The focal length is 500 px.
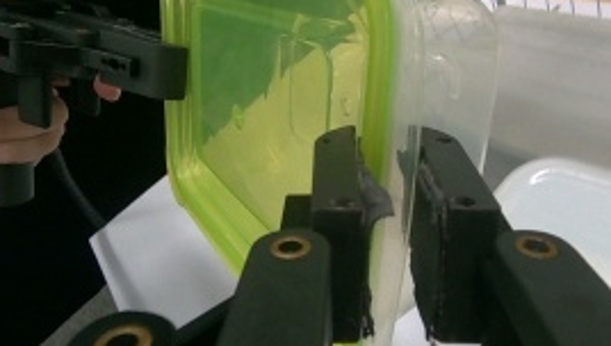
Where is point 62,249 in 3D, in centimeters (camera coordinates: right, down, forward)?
(-59.6, 18.6, 128.2)

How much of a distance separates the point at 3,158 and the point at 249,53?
0.151 metres

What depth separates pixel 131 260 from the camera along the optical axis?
1.666 ft

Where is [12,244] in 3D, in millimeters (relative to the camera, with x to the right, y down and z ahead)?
(-680, 165, 1217)

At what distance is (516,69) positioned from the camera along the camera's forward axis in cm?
40.3

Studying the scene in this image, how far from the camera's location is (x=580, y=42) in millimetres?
387

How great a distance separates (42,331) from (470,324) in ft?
4.957

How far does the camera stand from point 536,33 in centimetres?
42.1

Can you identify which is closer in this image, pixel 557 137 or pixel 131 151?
pixel 557 137

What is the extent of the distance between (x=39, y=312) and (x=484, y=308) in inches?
58.10

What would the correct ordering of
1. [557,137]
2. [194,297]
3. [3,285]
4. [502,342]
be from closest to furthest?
[502,342]
[557,137]
[194,297]
[3,285]

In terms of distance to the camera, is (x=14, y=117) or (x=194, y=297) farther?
(x=194, y=297)

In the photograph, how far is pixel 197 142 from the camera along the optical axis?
21.8cm

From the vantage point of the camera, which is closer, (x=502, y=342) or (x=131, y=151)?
(x=502, y=342)

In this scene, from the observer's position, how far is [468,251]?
7.2 cm

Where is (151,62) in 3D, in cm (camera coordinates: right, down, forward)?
(-6.2, -4.5, 20.4)

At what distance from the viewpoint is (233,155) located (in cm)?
20.5

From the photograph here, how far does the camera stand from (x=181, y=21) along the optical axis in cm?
20.2

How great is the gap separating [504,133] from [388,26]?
12.28 inches

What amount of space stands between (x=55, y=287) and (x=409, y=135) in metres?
1.419

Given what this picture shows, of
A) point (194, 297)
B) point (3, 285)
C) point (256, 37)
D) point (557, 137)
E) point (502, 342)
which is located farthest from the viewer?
point (3, 285)

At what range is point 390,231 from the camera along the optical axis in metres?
0.094

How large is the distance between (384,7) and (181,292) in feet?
1.309
